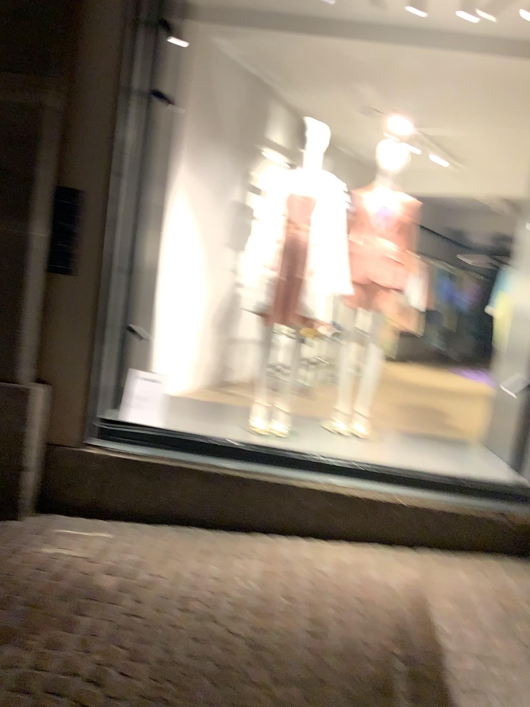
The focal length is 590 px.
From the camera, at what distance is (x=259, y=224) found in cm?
343

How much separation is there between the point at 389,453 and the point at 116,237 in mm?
2067

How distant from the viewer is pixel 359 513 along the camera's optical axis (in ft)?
10.2

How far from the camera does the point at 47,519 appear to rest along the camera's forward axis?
10.0 feet

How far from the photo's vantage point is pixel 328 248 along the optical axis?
3.44 meters

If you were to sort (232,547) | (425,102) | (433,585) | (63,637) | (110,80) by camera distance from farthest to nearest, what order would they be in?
(425,102) > (110,80) > (232,547) > (433,585) > (63,637)

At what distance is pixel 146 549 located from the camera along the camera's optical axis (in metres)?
2.78

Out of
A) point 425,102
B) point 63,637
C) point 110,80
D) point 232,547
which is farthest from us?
point 425,102

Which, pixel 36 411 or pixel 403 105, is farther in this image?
pixel 403 105

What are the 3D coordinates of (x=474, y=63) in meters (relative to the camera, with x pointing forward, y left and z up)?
(3.82, -1.38, 1.84)

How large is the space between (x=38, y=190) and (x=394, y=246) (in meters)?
2.01

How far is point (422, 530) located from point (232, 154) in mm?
2389

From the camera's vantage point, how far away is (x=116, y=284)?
313cm

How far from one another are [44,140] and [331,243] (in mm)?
1636

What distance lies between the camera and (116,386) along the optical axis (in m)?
3.35

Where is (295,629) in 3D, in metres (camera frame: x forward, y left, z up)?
(2.28, -0.12, -1.10)

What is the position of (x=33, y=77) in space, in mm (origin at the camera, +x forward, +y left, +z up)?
(2900, 1143, 1328)

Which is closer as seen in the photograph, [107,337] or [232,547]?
[232,547]

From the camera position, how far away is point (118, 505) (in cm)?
315

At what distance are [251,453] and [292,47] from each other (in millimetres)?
2960

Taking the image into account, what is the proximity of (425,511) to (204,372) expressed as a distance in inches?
74.8

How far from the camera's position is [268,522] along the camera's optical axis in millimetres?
3113

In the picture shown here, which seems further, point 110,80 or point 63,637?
point 110,80
